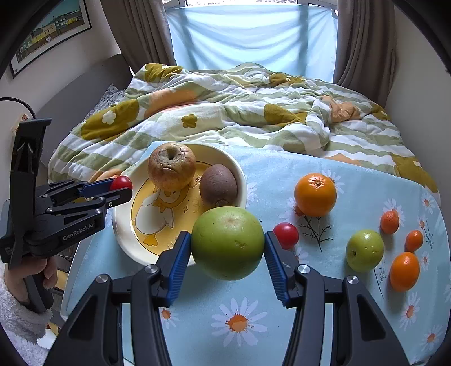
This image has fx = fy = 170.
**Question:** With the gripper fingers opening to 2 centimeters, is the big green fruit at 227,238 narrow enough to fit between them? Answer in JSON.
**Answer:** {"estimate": false}

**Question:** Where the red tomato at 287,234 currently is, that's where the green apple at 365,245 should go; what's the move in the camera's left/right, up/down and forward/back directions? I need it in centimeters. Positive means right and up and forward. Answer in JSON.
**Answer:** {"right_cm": -8.6, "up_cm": 1.2, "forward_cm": 4.7}

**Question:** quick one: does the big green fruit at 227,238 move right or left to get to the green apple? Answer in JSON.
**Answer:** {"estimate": "right"}

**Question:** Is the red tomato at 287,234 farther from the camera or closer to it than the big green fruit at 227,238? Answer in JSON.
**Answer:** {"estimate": "farther"}

